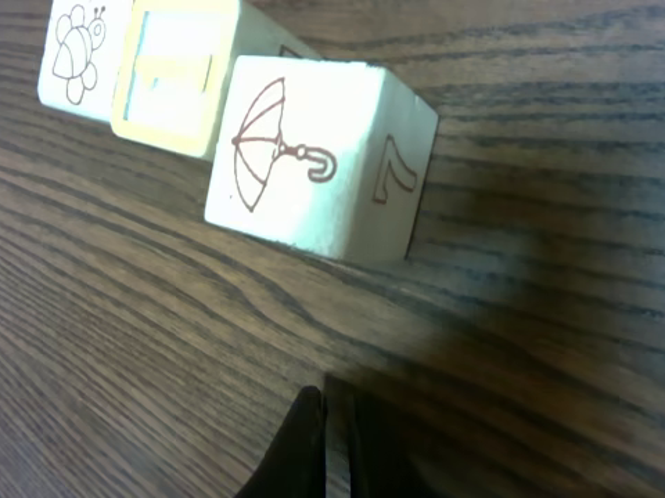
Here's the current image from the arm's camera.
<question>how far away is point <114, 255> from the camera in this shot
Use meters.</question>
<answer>It's about 0.143 m away.</answer>
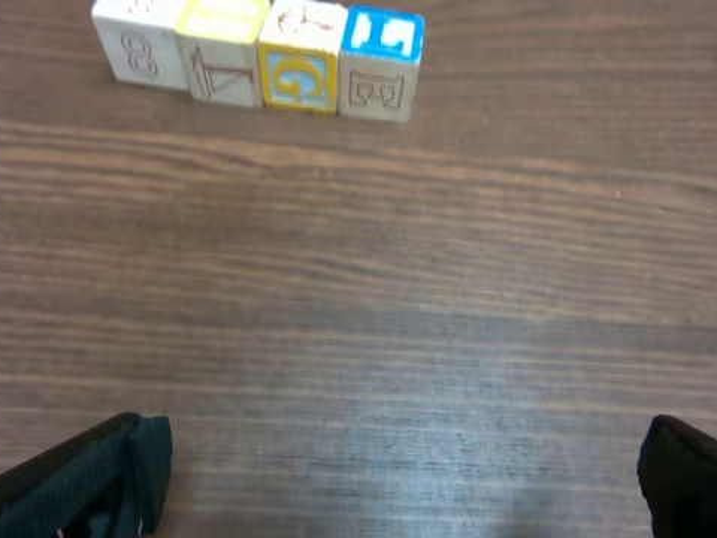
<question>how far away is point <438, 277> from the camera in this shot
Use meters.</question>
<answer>It's about 0.163 m away.</answer>
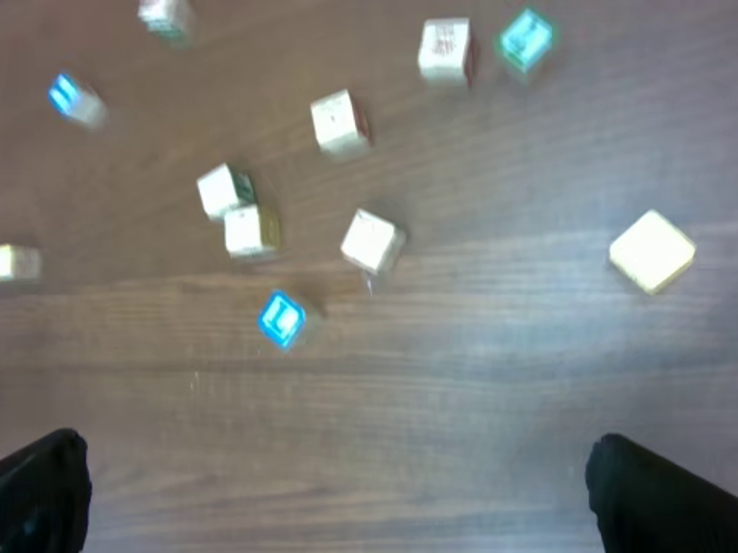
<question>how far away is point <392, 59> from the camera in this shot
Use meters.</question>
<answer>It's about 0.370 m away.</answer>
